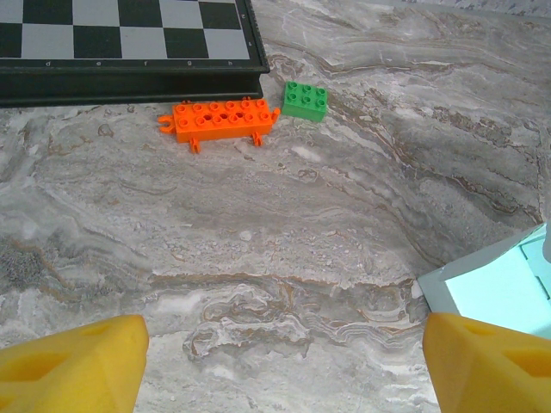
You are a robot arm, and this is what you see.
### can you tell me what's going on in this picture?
a gripper with yellow fingers is over a grey marbled surface with an orange and a green toy brick, part of a checkered board and a pale turquoise box.

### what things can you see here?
checkered board, two toy bricks, pale box, yellow gripper fingers

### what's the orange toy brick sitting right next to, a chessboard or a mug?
chessboard

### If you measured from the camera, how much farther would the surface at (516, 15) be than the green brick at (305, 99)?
20.5 centimeters farther.

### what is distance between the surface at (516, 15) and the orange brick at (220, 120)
About 57.7 centimeters.

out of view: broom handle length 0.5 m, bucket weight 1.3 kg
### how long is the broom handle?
0.5 m

